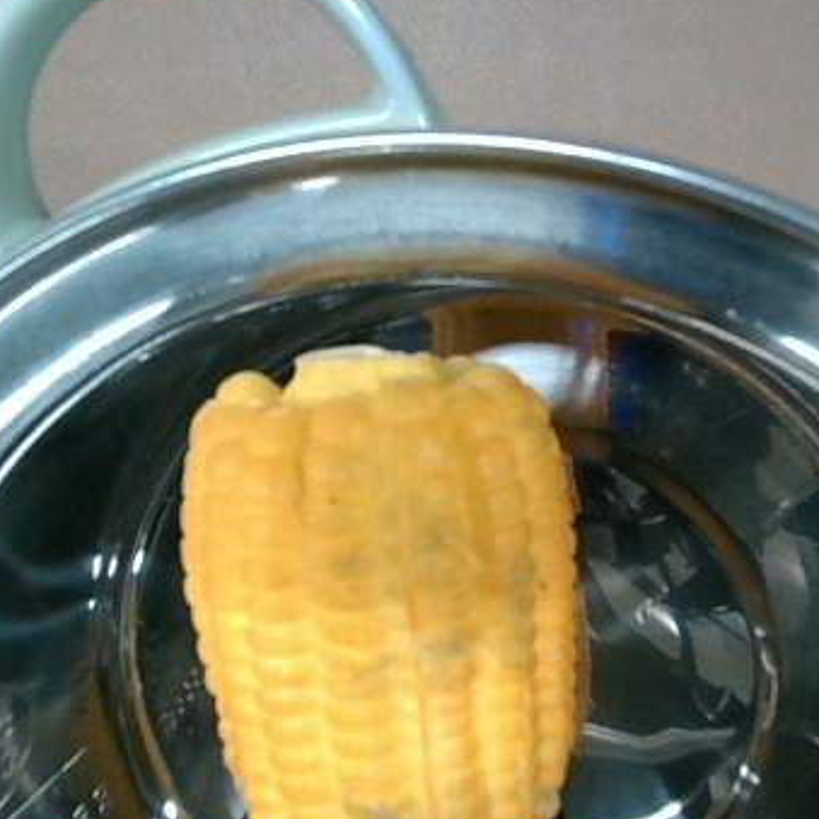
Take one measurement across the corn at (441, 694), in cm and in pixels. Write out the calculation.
Actual size ≈ 4.5 cm
Edge pixels: (218, 708), (577, 686)
Size in pixels = √((577 − 218)² + (708 − 686)²) = 360 px
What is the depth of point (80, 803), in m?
0.202
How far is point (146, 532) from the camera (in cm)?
20.1
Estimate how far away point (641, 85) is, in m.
0.236
